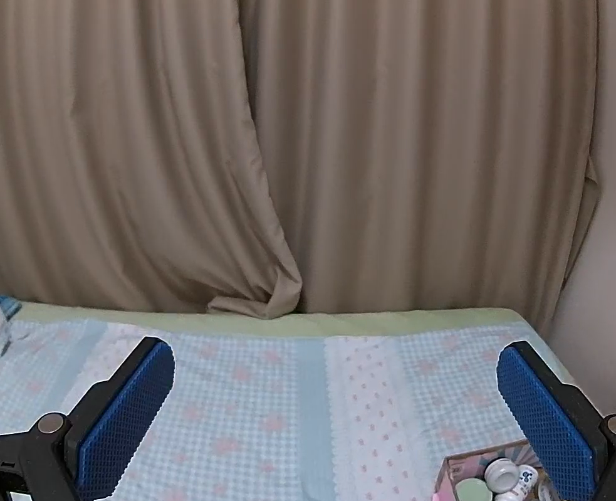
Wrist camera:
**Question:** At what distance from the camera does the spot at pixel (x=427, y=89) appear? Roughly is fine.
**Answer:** About 84cm.

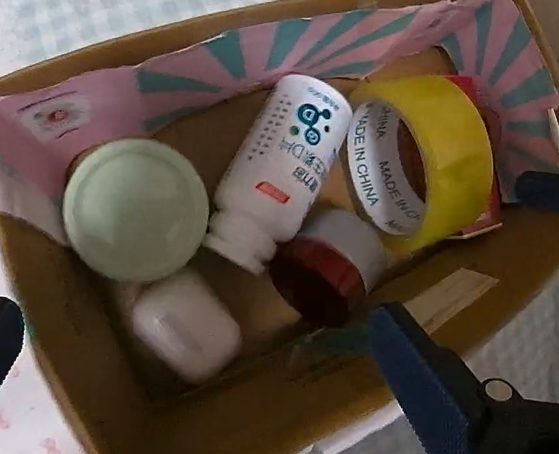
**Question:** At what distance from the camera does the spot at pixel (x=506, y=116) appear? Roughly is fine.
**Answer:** About 26cm.

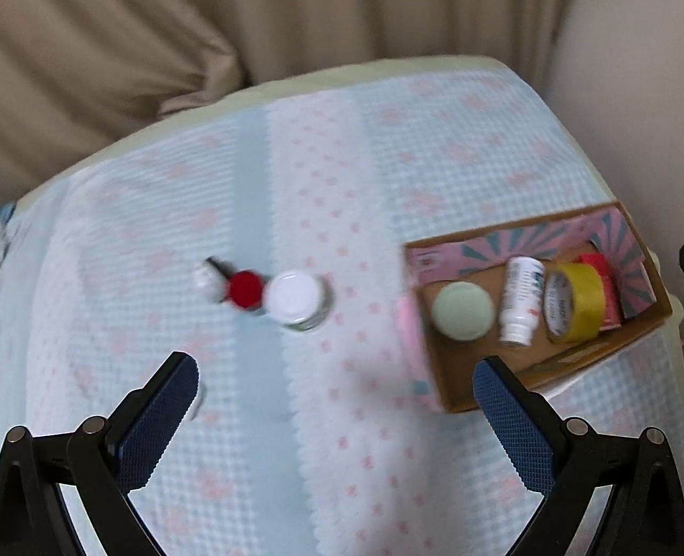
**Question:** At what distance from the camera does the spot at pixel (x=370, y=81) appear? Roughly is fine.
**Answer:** About 58cm.

